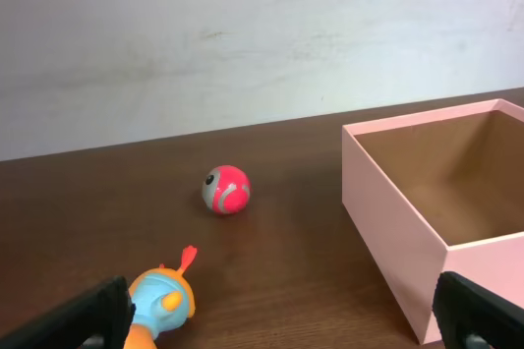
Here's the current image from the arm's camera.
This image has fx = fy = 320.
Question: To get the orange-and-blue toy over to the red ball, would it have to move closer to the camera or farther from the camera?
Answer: farther

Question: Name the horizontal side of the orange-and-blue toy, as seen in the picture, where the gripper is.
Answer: right

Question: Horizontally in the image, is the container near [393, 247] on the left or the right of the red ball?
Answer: right

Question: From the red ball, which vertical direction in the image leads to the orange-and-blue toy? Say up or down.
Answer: down

